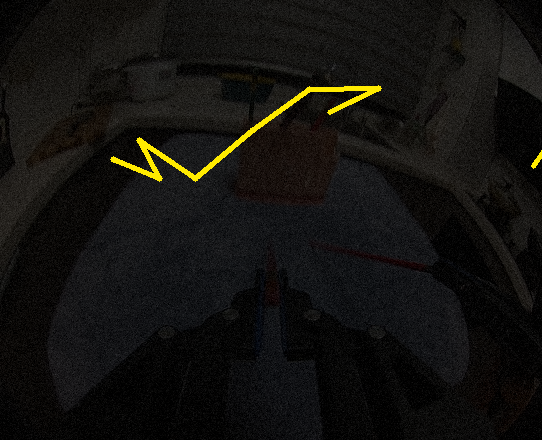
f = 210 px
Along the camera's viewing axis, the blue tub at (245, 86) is 746 millimeters out.
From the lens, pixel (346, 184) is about 505 millimeters away.
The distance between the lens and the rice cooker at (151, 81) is 624 millimeters.
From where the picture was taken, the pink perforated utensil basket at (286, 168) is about 357 millimeters away.
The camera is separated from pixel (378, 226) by 393 millimeters.
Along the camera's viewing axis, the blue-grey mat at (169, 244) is 275 millimeters out.
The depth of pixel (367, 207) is 436 millimeters.
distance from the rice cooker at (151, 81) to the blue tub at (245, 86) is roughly 414 millimeters
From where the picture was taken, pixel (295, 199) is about 405 millimeters away.
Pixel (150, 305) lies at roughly 204 millimeters from the camera.
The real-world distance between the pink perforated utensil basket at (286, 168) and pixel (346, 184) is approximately 222 millimeters.
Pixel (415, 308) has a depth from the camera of 262 millimeters.
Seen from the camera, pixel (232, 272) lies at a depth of 267 millimeters.
